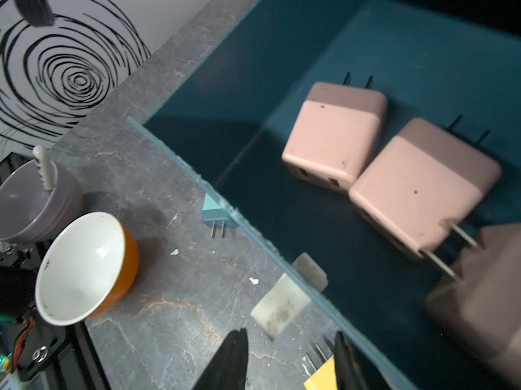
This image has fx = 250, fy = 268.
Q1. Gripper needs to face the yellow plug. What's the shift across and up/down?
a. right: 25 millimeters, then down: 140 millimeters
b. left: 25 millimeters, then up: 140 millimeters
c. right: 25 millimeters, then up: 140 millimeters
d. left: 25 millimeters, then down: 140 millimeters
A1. a.

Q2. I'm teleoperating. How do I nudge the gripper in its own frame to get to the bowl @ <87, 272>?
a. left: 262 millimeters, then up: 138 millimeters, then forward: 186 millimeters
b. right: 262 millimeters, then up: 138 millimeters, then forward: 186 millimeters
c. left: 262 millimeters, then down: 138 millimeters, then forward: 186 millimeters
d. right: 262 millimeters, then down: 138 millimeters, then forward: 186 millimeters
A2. c.

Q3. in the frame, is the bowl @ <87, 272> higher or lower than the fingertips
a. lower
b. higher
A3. b.

